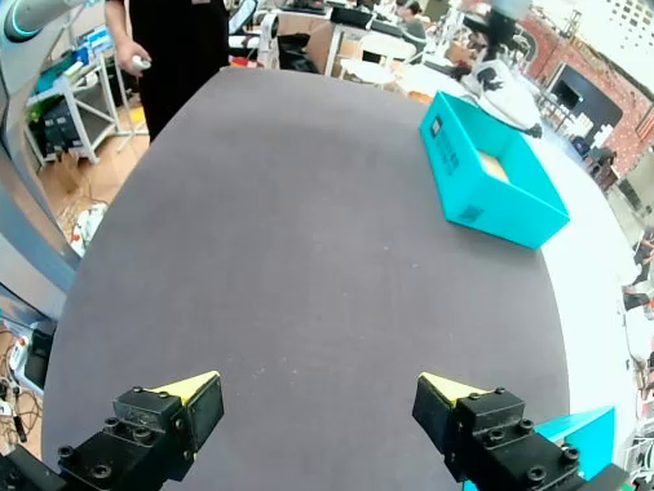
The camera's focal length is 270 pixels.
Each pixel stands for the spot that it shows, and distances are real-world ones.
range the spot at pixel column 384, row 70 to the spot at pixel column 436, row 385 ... 2544 millimeters.
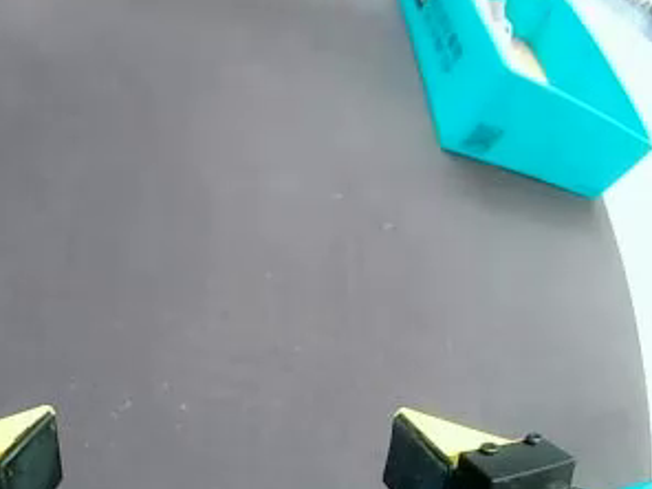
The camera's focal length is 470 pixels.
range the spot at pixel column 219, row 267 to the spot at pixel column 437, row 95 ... 356 millimeters.
